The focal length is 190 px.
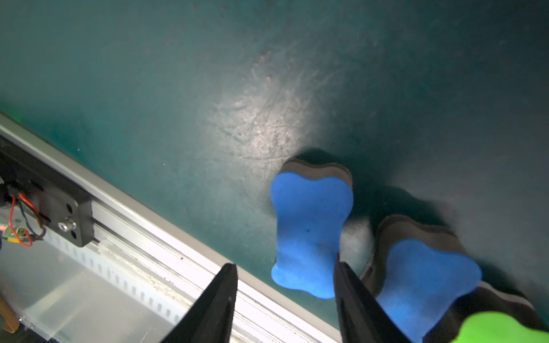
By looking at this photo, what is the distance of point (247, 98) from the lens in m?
0.099

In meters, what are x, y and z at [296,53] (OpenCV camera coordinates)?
(0.008, -0.048, 0.086)

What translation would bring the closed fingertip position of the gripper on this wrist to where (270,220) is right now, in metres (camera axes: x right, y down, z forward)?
(-0.010, -0.019, 0.030)

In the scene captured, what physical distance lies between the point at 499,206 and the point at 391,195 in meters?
0.043

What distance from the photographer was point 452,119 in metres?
0.079

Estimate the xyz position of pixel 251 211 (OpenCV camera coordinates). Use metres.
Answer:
(-0.017, 0.026, 0.126)

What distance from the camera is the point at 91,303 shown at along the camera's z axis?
258 mm

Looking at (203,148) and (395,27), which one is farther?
(203,148)

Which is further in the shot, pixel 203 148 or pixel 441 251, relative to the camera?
pixel 203 148

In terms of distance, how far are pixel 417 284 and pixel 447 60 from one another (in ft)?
0.282

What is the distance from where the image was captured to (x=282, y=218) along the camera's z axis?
0.097 meters

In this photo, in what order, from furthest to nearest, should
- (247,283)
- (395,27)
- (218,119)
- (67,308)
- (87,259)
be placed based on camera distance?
(67,308) → (87,259) → (247,283) → (218,119) → (395,27)

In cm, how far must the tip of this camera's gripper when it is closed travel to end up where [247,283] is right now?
7.5

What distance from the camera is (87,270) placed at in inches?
8.91

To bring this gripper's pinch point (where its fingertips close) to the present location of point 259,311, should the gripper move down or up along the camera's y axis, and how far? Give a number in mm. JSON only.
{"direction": "down", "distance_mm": 62}

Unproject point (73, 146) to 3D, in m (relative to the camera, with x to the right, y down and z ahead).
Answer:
(-0.166, -0.017, 0.155)

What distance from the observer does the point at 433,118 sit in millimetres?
80

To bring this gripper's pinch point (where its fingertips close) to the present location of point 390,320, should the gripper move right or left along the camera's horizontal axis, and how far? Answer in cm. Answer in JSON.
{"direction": "right", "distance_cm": 3.2}

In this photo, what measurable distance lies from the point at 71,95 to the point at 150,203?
8.8 centimetres

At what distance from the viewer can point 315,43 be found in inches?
3.24

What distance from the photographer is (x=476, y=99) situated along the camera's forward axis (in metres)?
0.074

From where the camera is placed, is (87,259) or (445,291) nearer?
(445,291)

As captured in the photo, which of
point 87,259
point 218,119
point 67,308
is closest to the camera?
point 218,119

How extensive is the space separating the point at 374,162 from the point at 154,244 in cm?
18.2

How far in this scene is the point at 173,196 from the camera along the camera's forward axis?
14.3 centimetres

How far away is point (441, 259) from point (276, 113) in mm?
94

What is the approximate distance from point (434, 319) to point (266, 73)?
131 mm
